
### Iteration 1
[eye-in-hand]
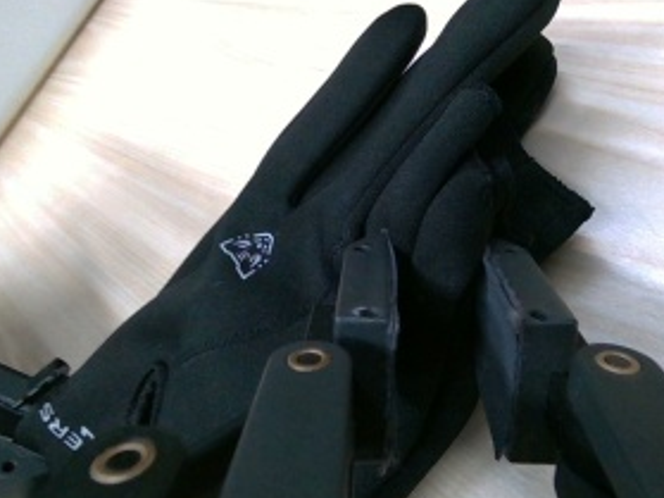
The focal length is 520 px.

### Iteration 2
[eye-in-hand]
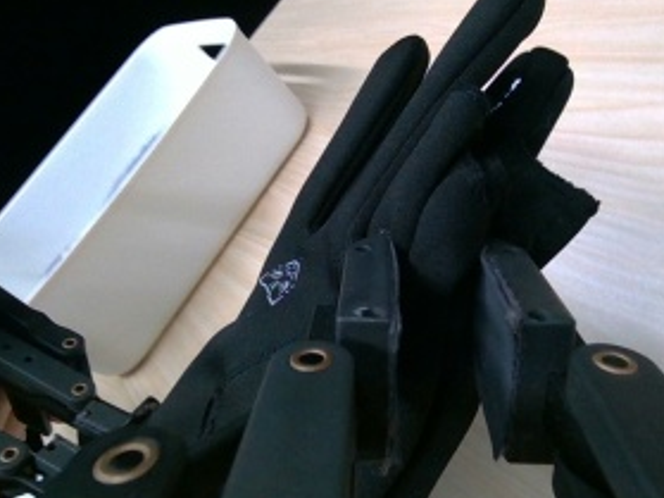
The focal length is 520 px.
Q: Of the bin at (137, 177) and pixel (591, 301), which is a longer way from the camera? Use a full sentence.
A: Of the bin at (137, 177) and pixel (591, 301), the camera is farther from the bin at (137, 177).
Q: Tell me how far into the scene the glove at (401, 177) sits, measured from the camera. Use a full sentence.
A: The z-distance from the camera to the glove at (401, 177) is 3.9 inches.
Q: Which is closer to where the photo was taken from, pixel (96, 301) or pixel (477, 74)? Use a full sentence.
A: Of pixel (96, 301) and pixel (477, 74), the shallower in depth is pixel (477, 74).
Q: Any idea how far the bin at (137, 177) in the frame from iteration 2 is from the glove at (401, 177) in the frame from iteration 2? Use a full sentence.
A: The bin at (137, 177) in the frame from iteration 2 and the glove at (401, 177) in the frame from iteration 2 sit about 11.0 inches from each other.
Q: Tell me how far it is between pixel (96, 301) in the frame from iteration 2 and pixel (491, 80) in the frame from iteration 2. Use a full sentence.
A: The distance of pixel (96, 301) in the frame from iteration 2 from pixel (491, 80) in the frame from iteration 2 is about 12.7 inches.
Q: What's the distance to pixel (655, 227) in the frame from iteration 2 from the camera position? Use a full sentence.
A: The estimated depth of pixel (655, 227) in the frame from iteration 2 from the camera is 8.2 inches.
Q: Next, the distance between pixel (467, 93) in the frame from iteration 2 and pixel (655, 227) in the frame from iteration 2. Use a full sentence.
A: The real-world distance between pixel (467, 93) in the frame from iteration 2 and pixel (655, 227) in the frame from iteration 2 is approximately 6.5 inches.
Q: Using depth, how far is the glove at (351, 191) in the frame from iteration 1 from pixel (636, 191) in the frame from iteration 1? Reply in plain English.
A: Straight-line distance, the glove at (351, 191) in the frame from iteration 1 to pixel (636, 191) in the frame from iteration 1: 2.9 inches.
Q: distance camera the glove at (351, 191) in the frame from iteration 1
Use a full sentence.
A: The camera is separated from the glove at (351, 191) in the frame from iteration 1 by 4.4 inches.
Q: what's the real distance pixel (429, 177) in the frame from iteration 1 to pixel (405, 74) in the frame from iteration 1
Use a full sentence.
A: The direct distance between pixel (429, 177) in the frame from iteration 1 and pixel (405, 74) in the frame from iteration 1 works out to 1.3 inches.
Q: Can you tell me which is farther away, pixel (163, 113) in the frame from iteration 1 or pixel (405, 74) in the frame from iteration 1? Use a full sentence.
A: In terms of distance to the camera, between pixel (163, 113) in the frame from iteration 1 and pixel (405, 74) in the frame from iteration 1 the larger belongs to pixel (163, 113) in the frame from iteration 1.
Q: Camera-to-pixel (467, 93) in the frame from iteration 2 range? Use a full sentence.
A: Pixel (467, 93) in the frame from iteration 2 lies at roughly 3.6 inches from the camera.
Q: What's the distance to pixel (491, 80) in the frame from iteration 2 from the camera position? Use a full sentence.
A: From the lens, pixel (491, 80) in the frame from iteration 2 is about 4.0 inches away.
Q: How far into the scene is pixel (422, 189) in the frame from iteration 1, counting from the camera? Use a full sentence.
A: The estimated depth of pixel (422, 189) in the frame from iteration 1 from the camera is 3.7 inches.
